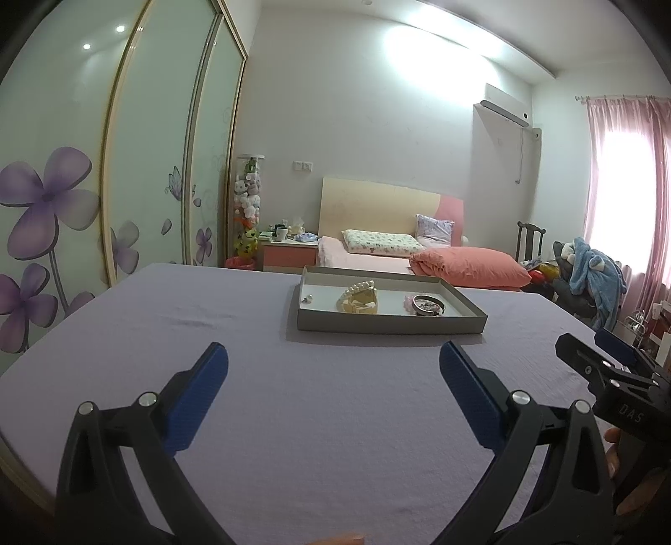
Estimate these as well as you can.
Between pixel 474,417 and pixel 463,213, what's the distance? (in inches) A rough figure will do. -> 108 inches
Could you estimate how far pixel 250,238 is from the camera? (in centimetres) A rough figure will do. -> 209 centimetres
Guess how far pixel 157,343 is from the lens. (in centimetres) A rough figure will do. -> 28 centimetres
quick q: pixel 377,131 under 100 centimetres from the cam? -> nope
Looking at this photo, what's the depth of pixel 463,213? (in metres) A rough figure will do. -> 2.39 metres
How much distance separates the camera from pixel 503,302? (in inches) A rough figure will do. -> 22 inches
